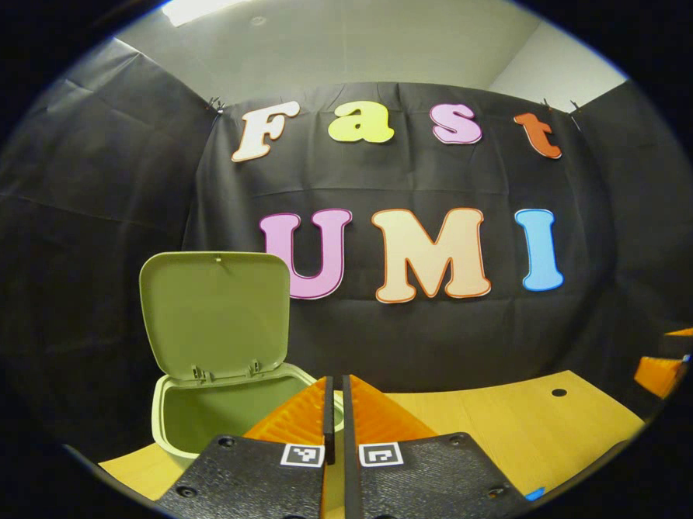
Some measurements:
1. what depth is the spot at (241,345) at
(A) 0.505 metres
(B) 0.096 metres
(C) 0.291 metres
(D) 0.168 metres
C
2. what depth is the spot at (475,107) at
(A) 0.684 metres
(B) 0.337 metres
A
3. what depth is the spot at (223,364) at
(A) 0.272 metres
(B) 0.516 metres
A
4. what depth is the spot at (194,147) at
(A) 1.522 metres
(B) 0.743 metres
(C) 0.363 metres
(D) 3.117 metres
B
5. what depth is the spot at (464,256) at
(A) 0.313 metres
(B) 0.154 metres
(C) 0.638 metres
C
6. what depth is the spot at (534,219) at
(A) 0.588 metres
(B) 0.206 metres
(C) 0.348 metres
A
